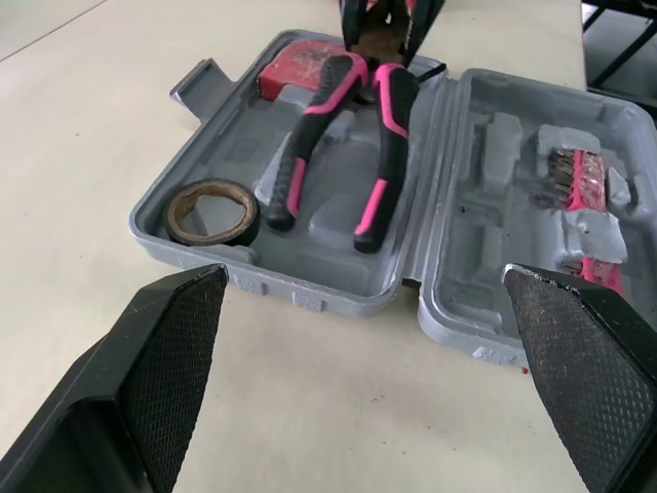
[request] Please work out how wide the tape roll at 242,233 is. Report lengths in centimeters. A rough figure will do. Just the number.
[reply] 4
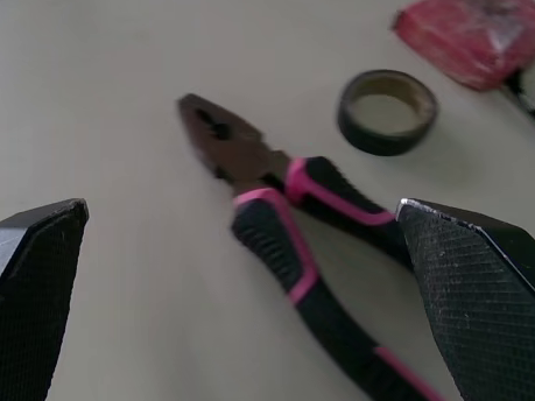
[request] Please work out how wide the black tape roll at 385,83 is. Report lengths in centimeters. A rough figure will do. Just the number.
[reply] 4
